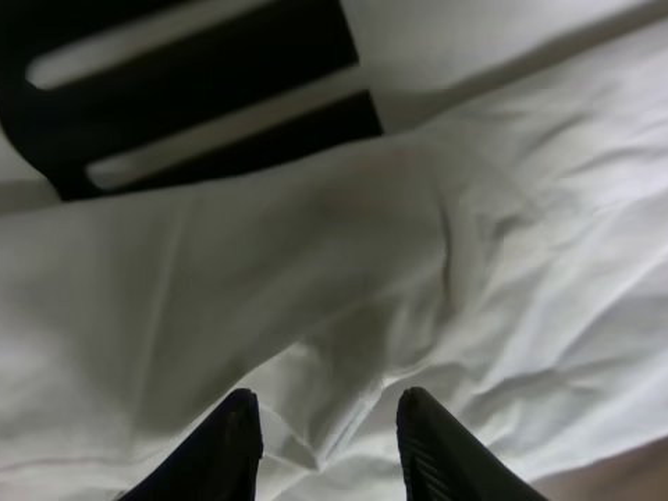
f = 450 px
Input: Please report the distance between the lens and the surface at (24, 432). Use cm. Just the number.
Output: 11.2
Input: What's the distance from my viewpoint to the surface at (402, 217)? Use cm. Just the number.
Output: 10.6
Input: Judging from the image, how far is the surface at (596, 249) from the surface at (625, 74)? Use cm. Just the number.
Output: 4.1
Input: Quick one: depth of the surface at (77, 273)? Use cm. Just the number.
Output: 10.9
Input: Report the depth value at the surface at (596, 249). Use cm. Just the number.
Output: 11.4
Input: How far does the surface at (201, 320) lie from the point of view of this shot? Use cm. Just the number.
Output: 10.8
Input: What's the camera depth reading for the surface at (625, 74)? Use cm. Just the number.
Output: 10.0
